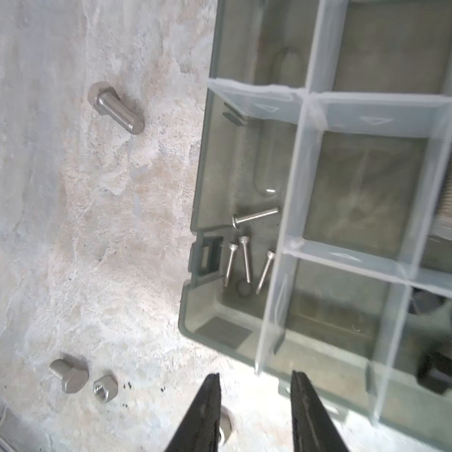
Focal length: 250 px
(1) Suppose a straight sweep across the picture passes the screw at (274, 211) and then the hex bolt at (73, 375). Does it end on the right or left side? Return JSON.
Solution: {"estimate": "left"}
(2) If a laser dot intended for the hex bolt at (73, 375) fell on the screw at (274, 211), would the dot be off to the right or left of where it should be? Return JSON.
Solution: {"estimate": "right"}
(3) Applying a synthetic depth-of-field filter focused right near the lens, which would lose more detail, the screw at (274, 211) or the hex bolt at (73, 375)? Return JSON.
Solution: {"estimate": "the hex bolt"}
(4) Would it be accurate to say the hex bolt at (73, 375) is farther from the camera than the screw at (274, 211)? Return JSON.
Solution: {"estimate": "yes"}
